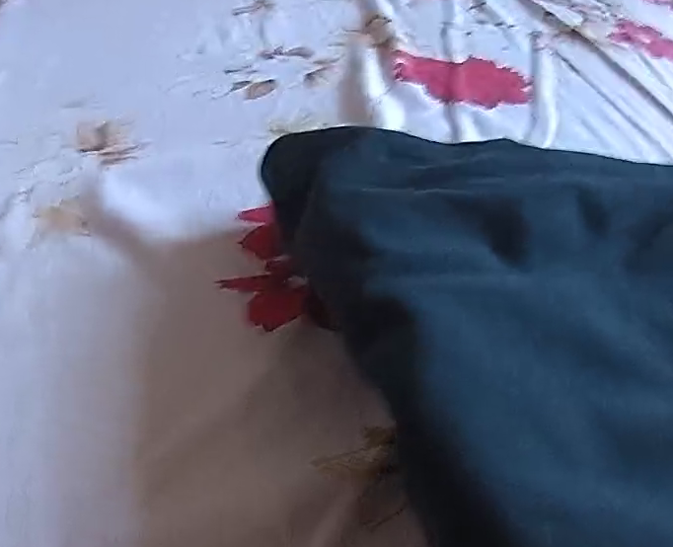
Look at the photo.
Give me the range from the camera to the point at 18,478. [centimeters]

19.6 centimetres

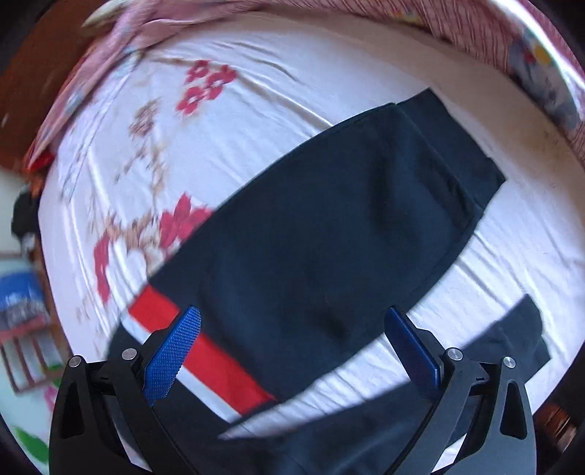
Give me the range from the camera to the point at 201,63. [centimeters]

24.0 centimetres

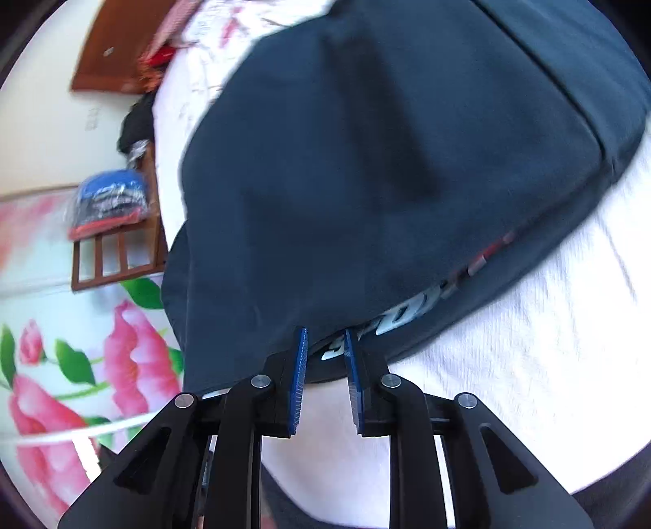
Give me the range from the camera to the point at 393,273. [centimeters]

10.8 centimetres

